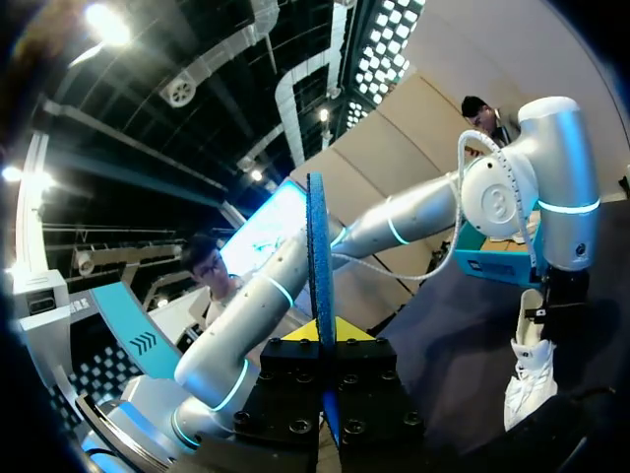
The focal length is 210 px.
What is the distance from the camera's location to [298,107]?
190.05 inches

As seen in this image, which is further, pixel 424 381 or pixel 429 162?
pixel 429 162

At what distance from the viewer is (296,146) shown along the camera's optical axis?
612.6 centimetres

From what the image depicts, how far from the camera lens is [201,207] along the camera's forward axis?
532.5 cm

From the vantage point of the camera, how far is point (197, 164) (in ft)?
14.06

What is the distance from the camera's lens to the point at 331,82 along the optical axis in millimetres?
4405

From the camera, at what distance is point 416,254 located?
7.218 feet

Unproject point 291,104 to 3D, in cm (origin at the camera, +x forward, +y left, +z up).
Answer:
(440.1, 95.7, 350.3)

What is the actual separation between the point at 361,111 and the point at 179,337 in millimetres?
6618

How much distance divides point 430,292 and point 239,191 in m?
6.43

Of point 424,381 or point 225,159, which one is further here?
point 225,159

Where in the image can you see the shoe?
(530, 379)

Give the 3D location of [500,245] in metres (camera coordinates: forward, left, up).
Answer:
(0.590, -0.650, -0.014)

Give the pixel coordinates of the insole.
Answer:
(317, 246)

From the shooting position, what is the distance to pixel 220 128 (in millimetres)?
3885

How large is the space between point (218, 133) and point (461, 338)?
5476 mm

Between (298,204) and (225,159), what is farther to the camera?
(225,159)

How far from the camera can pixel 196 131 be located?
11.328ft

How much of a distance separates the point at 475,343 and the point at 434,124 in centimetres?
257.6
